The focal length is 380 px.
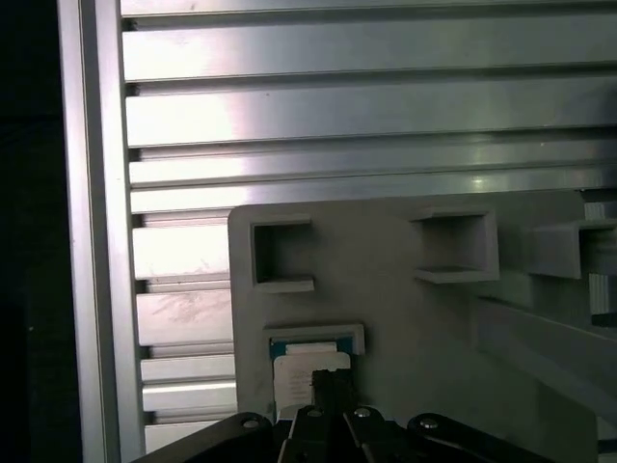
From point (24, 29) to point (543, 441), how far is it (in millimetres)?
1388

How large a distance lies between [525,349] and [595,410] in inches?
1.64

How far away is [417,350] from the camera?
0.747ft

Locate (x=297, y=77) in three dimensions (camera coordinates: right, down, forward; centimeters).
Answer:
(-0.6, -9.7, 23.3)

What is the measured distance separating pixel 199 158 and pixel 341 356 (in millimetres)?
143

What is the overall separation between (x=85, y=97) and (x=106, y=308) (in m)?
0.13

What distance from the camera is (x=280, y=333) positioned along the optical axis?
0.698 feet

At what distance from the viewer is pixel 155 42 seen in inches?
9.04

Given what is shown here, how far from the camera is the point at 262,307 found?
0.23 meters

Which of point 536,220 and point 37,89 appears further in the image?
point 37,89

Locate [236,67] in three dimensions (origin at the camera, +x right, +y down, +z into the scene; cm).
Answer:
(-4.3, -10.3, 23.1)

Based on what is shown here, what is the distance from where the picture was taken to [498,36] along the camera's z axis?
0.774 ft

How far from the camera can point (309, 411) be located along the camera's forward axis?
4.55 inches

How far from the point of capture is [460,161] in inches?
9.30

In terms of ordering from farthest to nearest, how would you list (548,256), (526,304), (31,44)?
(31,44) > (526,304) > (548,256)

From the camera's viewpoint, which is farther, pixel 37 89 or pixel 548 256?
pixel 37 89

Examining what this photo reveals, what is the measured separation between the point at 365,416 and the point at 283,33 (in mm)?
216

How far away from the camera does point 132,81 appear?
230 mm

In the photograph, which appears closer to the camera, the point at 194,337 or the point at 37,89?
the point at 194,337

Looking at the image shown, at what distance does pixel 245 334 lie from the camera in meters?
0.23

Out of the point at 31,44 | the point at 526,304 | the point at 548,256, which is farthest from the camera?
the point at 31,44

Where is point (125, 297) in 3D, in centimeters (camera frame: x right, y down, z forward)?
(-10.9, 3.7, 22.8)

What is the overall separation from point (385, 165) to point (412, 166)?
17mm
